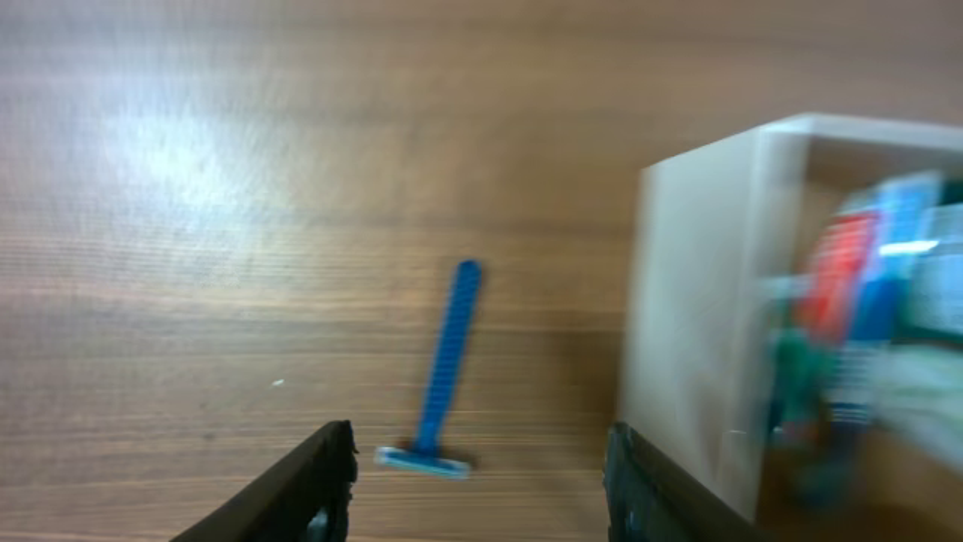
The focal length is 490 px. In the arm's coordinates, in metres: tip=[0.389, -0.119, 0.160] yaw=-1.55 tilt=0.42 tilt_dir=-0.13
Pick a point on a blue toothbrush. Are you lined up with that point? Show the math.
Blue toothbrush: at (419, 459)
Where the gripper would land: (460, 323)
Error right in the picture ≈ -0.022 m
Error up in the picture ≈ -0.074 m
Picture right, in the arm's axes = (cos(yaw), sin(yaw)) = (cos(-1.55), sin(-1.55)) = (0.021, -1.000)
Picture up, in the arm's axes = (-sin(yaw), cos(yaw)) = (1.000, 0.021)
Move = error right × picture right + error up × picture up = -0.022 × (0.021, -1.000) + (-0.074) × (1.000, 0.021) = (-0.074, 0.020) m
Target = tip + move = (0.389, -0.119) + (-0.074, 0.020) = (0.315, -0.099) m
Distance to move = √((-0.074)² + 0.020²) = 0.077 m
Lined up (within 0.02 m)? 0.077 ≥ 0.02, so no
